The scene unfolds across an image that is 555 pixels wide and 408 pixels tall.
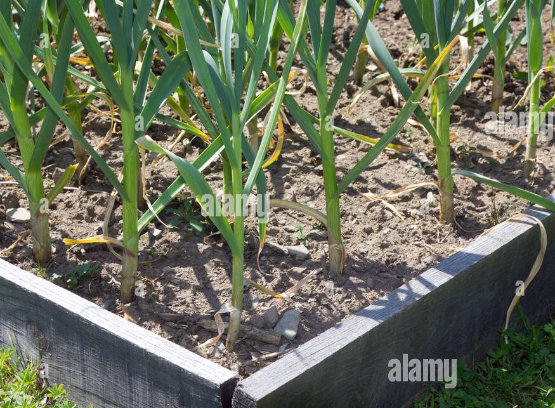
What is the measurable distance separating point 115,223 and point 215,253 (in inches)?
14.5

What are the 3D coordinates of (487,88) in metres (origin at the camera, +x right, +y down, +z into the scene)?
(0.84, -0.46, 3.31)

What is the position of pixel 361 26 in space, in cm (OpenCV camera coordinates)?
(20, -42, 195)

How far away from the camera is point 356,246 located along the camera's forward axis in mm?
2348

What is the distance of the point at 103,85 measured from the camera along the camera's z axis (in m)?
2.16

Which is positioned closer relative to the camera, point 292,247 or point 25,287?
point 25,287

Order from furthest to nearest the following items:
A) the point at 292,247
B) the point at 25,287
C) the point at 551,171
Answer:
the point at 551,171 → the point at 292,247 → the point at 25,287

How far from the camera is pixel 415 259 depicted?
230 cm

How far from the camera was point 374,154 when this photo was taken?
6.68 feet

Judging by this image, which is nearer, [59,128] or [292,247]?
[292,247]

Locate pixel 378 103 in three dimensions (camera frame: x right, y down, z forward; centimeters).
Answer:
(39, -38, 314)

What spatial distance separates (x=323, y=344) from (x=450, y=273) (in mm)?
448

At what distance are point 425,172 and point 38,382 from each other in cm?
142

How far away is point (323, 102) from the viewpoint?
81.0 inches

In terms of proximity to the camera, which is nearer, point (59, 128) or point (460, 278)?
point (460, 278)

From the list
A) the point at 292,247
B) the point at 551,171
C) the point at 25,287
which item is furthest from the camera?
the point at 551,171

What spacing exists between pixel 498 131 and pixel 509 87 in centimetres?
35

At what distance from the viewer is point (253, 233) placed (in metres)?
2.37

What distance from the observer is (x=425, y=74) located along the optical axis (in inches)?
84.2

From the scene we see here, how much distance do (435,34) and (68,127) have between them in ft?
3.35

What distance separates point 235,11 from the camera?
172cm

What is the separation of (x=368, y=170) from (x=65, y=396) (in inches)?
50.5

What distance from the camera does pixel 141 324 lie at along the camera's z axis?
2040 millimetres
